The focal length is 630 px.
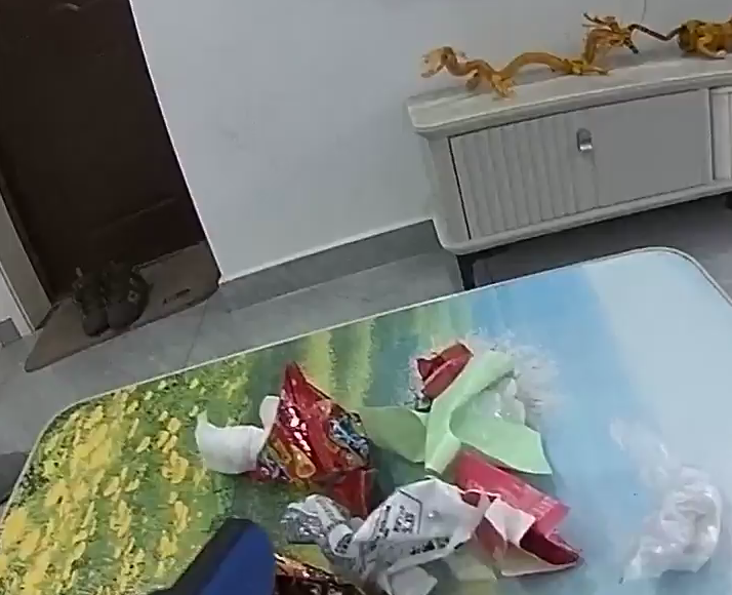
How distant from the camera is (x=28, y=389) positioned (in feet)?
5.864

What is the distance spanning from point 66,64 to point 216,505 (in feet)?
6.998

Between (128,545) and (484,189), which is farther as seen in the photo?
(484,189)

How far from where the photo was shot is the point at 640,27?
1.281 metres

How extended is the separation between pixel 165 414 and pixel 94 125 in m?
1.947

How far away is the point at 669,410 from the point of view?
319mm

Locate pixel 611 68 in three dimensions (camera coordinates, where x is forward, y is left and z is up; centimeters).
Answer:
(130.7, -53.7, 54.1)

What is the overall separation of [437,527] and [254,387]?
0.247 m

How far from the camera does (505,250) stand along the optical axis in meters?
1.552

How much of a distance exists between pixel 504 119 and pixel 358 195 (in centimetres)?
50.3

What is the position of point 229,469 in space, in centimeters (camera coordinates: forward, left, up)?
(38.4, 9.0, -10.5)

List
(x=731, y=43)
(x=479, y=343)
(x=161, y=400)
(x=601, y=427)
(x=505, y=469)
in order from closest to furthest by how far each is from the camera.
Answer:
(x=505, y=469) < (x=601, y=427) < (x=479, y=343) < (x=161, y=400) < (x=731, y=43)

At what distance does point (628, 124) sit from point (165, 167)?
1594mm

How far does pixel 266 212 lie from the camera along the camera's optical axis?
5.344 ft

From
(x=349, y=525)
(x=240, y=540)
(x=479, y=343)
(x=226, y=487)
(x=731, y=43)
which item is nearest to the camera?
(x=240, y=540)

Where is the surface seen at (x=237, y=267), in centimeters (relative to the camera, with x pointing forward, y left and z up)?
(170.5, 35.6, 8.4)

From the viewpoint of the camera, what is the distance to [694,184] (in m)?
1.275

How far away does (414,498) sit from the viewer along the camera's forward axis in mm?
267

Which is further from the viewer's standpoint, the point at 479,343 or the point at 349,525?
the point at 479,343

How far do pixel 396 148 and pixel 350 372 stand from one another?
117.4 centimetres

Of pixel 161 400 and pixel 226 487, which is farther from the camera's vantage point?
pixel 161 400

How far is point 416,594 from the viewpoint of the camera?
259 millimetres

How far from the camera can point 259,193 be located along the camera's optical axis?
63.18 inches
